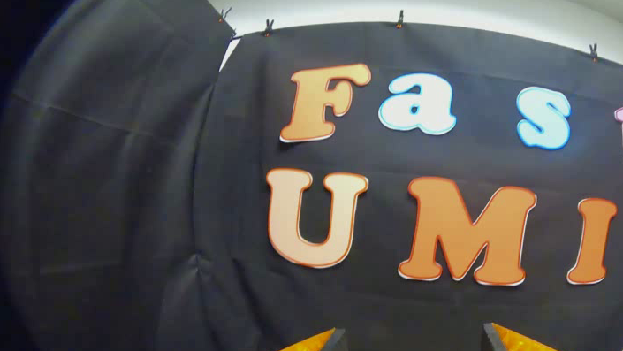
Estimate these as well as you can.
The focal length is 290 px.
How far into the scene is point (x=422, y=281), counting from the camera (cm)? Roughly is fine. 64cm.
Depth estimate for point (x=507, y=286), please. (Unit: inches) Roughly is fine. 21in.
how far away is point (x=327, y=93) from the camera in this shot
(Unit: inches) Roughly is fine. 34in.
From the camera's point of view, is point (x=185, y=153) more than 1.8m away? Nope.
